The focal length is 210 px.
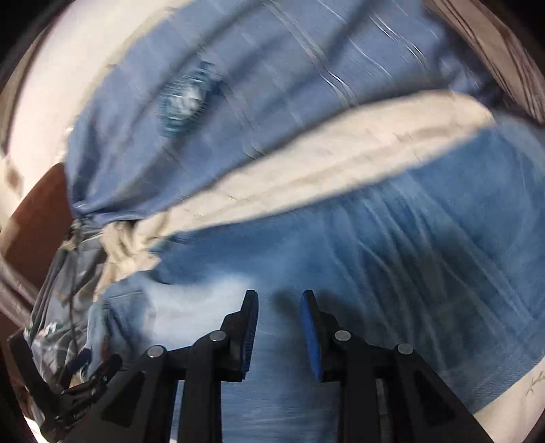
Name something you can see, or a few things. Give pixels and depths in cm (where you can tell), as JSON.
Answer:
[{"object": "blue cloth", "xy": [255, 85], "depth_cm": 28.0}, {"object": "jeans", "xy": [375, 256], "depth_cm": 12.2}, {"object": "pale band", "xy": [307, 174]}]

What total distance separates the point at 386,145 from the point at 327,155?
7.4 centimetres

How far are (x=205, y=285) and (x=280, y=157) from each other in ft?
0.661

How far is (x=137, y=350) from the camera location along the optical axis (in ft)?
0.598

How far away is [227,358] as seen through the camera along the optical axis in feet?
0.232

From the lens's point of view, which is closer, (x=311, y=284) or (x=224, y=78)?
(x=311, y=284)

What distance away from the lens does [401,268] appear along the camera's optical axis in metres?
0.110

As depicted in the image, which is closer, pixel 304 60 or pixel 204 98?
pixel 304 60

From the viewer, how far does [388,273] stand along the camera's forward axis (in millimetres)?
114

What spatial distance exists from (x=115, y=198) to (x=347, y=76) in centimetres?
51.6

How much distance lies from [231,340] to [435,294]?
113 millimetres

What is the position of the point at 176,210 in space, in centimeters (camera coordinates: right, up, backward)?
(-19.3, 5.8, -37.0)

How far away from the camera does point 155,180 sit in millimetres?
365

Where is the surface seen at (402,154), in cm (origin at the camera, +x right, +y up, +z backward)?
(13.4, 9.0, -18.0)

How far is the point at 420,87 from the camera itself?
0.662 ft

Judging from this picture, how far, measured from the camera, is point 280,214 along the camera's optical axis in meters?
0.189

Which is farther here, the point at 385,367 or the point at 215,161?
the point at 215,161

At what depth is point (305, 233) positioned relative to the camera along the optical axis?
0.539 feet
